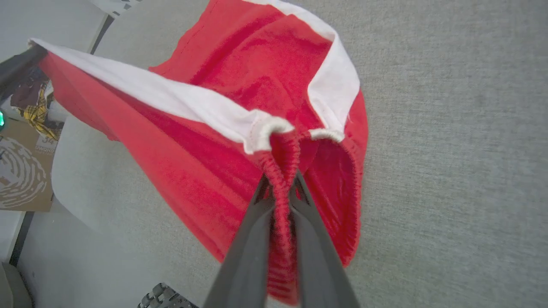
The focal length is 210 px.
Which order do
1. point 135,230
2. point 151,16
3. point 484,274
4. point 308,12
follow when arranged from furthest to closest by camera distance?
point 151,16 > point 135,230 > point 308,12 > point 484,274

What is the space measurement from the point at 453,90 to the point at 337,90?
0.069 m

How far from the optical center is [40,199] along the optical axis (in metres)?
1.095

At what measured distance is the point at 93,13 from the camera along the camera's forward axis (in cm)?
144.0

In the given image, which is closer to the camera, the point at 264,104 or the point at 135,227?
the point at 264,104

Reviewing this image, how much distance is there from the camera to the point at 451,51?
0.432 feet

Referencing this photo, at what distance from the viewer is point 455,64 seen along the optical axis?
0.129 metres

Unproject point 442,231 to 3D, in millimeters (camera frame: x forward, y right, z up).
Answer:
(117, 95, -44)

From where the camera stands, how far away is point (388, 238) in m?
0.129

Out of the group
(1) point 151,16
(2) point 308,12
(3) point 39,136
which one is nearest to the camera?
(2) point 308,12

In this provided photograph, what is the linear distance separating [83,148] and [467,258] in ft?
1.780

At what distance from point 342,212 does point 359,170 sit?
3.0cm

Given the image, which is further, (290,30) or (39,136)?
(39,136)

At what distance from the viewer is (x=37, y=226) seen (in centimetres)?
114.4

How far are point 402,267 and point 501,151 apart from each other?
8.5cm

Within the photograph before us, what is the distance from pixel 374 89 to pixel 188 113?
13.8cm

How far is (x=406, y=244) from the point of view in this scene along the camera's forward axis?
0.124 m

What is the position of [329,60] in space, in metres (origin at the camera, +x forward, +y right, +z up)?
(0.149, 0.040, 0.066)

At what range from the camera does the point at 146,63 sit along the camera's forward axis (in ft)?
1.056

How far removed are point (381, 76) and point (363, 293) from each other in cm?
14.5

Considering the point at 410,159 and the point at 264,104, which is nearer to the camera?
the point at 410,159

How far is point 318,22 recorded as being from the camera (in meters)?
0.170

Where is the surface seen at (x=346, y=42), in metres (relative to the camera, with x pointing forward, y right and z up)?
(0.166, 0.058, 0.089)
